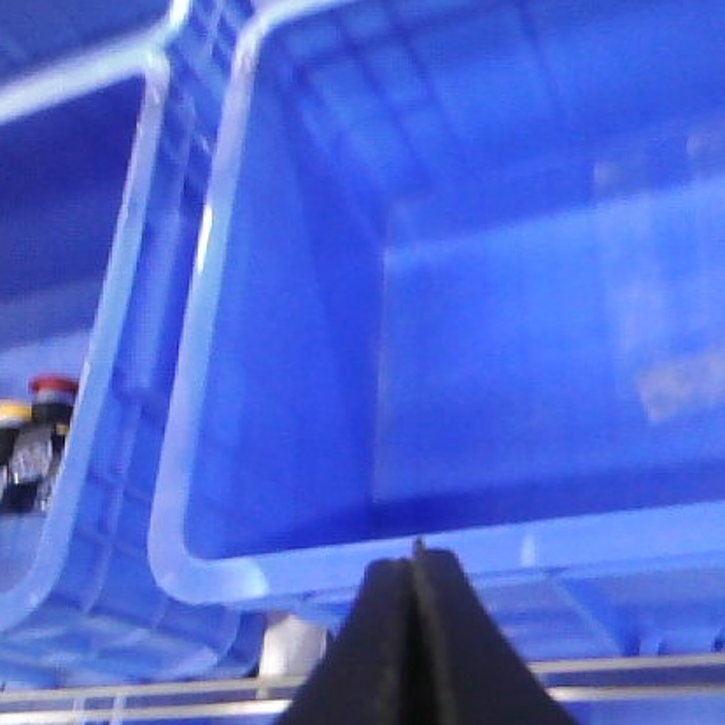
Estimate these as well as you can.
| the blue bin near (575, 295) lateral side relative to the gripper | right |
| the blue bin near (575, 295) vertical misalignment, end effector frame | 0.06 meters down |
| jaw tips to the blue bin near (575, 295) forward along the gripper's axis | 0.39 meters |
